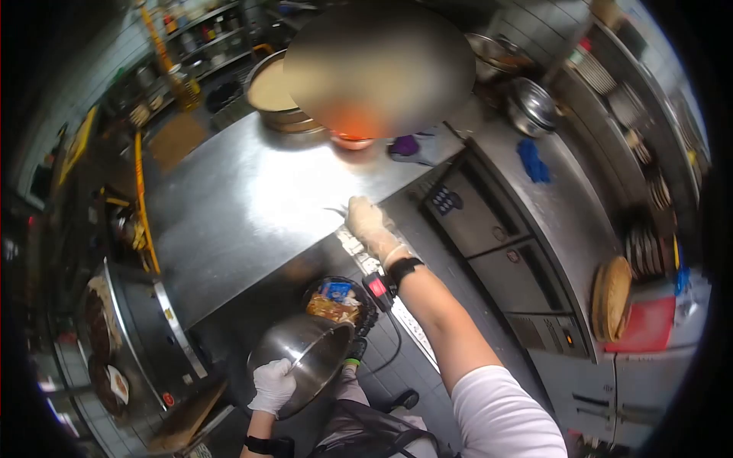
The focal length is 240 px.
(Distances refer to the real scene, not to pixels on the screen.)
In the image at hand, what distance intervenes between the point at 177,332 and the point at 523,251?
158.2 cm

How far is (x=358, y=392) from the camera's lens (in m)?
0.69

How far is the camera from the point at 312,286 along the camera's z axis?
1035 millimetres

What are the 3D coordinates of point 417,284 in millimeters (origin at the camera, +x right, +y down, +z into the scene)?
(88, 90, 342)

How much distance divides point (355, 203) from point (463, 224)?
2.624 feet

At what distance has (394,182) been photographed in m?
0.61

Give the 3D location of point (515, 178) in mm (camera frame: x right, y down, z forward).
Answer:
(531, -160, 666)

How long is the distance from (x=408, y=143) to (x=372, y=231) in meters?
0.32

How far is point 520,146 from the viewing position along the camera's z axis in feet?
2.26

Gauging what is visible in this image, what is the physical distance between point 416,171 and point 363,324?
27.13 inches

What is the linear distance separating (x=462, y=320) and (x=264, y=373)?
35.8 cm

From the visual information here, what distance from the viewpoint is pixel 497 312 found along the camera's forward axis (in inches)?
45.35

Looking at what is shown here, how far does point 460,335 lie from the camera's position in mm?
269

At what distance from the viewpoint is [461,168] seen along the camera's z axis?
0.88m

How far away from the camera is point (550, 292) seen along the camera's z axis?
67.9cm

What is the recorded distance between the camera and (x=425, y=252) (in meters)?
1.33

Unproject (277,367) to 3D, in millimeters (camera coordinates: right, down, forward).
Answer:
(-157, 269, 364)

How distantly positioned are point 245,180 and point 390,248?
44.4cm
